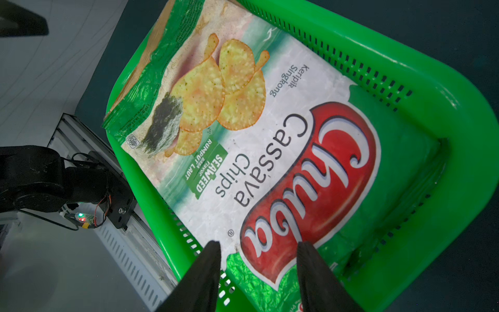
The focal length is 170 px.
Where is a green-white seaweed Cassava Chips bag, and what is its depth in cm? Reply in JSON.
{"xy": [278, 158], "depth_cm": 14.3}
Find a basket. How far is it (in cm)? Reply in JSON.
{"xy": [416, 86], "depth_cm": 13.8}
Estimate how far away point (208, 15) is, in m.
0.187
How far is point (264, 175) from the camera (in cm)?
14.5
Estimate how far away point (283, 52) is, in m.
0.153
